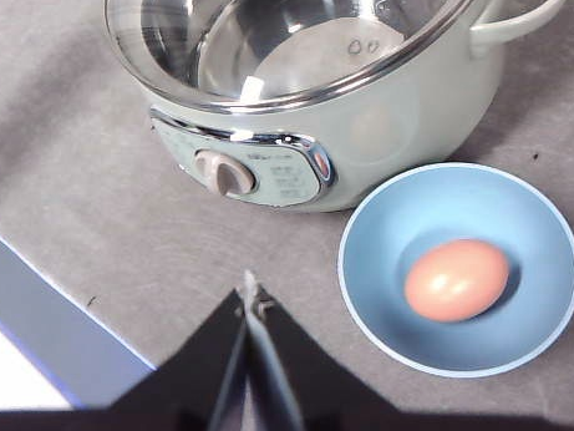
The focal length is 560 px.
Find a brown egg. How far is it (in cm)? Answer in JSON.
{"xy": [455, 282], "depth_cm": 31.2}
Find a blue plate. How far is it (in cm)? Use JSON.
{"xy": [376, 282], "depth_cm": 34.2}
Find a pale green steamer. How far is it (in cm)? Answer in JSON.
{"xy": [341, 106], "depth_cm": 28.6}
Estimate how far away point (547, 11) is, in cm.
27.7
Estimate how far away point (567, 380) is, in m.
0.307
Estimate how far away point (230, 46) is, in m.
0.429
